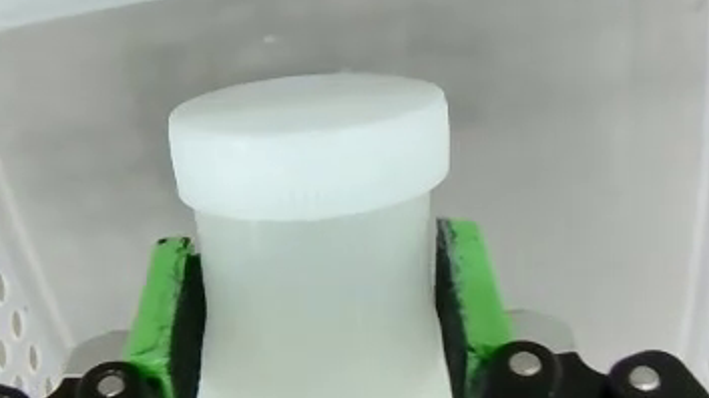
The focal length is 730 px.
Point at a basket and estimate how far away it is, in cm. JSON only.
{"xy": [697, 87], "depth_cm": 16.9}
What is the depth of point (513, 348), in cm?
10.3
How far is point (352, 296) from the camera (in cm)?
12.6
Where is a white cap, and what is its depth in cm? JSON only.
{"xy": [300, 147], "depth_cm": 11.9}
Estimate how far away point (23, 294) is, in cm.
18.2
